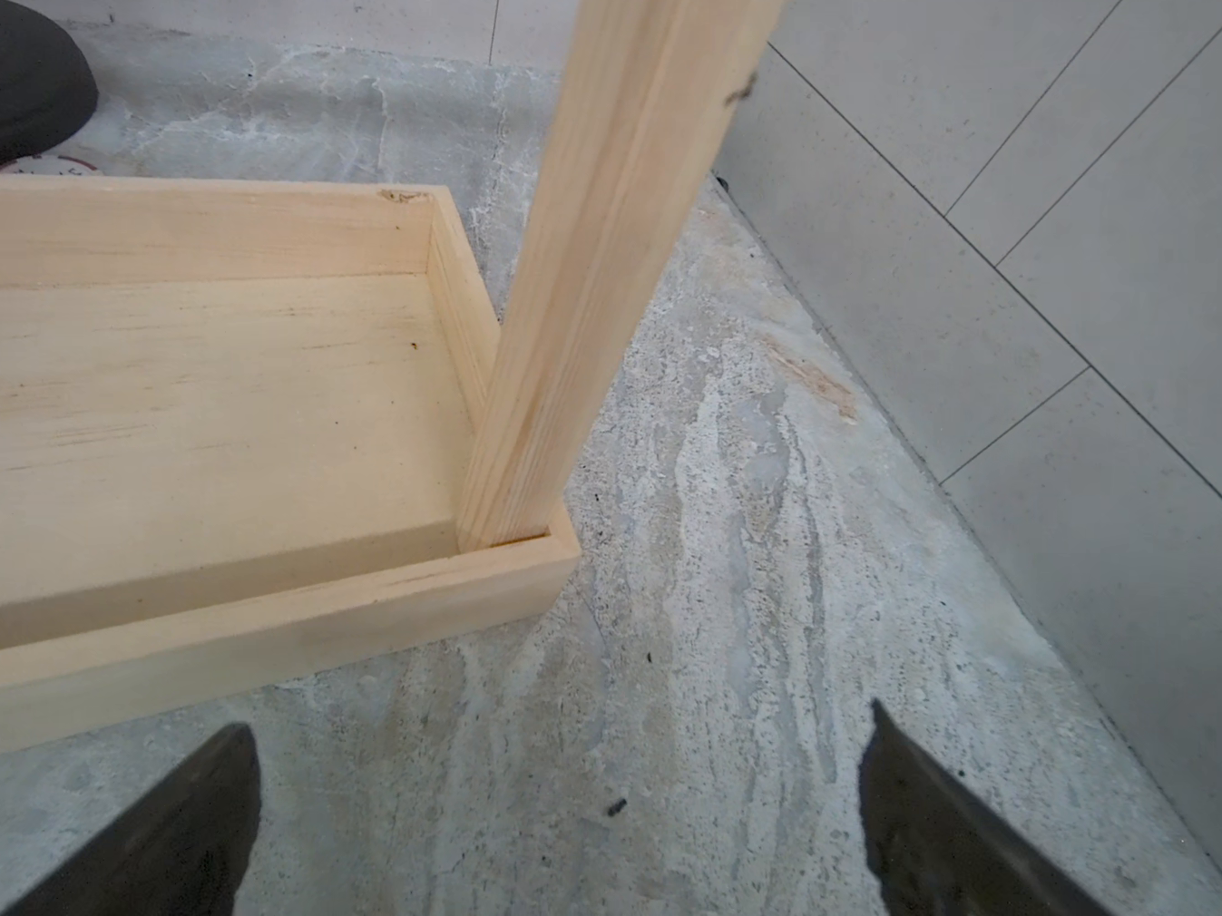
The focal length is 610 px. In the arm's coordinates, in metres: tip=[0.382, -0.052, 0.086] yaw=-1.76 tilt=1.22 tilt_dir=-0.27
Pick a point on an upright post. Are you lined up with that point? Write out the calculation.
Upright post: at (650, 160)
Where the gripper would land if it went straight down: (487, 846)
Gap right in the image: about -0.001 m
Gap up in the image: about 0.053 m
Image right, in the arm's axes = (cos(yaw), sin(yaw)) = (cos(-1.76), sin(-1.76)) = (-0.188, -0.982)
Image up, in the arm's axes = (-sin(yaw), cos(yaw)) = (0.982, -0.188)
Move = gap right * image right + gap up * image up = -0.001 * (-0.188, -0.982) + 0.053 * (0.982, -0.188) = (0.052, -0.009) m
Goal = tip + move = (0.382, -0.052) + (0.052, -0.009) = (0.434, -0.061) m
Length of the move = sqrt(0.052^2 + (-0.009)^2) = 0.053 m
Lined up (within 0.02 m)? 0.053 >= 0.02, so no
